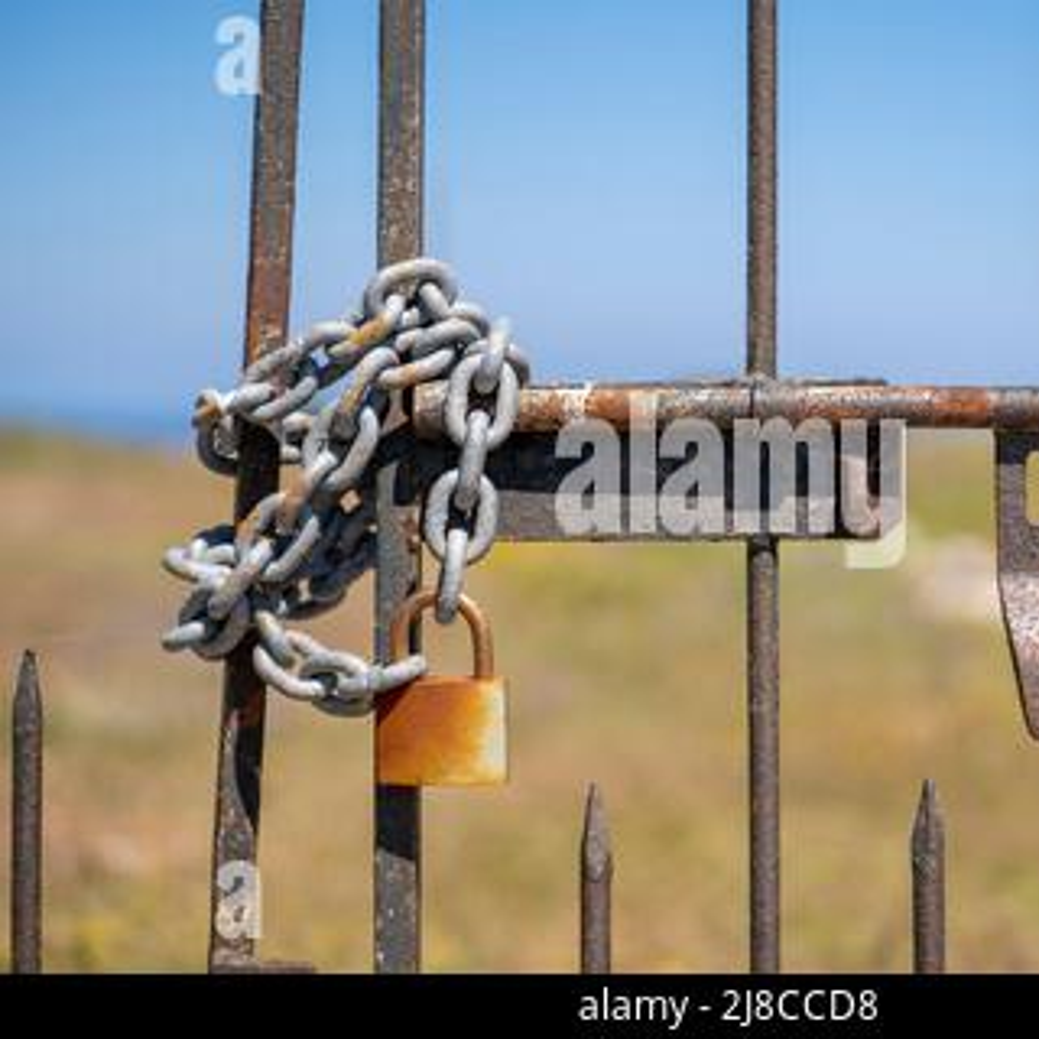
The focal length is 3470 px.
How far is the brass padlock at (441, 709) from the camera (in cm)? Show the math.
Edge pixels: (430, 589), (430, 788)
Real size ≈ 5.9 cm
Apparent size = 788 - 589 = 199 px
Depth = focal length · real size / apparent size = 3470 · 5.9 / 199 = 102.9 cm
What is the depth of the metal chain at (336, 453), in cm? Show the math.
Edge pixels: (422, 256), (327, 713)
Real size ≈ 13.9 cm
Apparent size = √((422 - 327)² + (713 - 256)²) = 467 px
Depth = focal length · real size / apparent size = 3470 · 13.9 / 467 = 103.3 cm
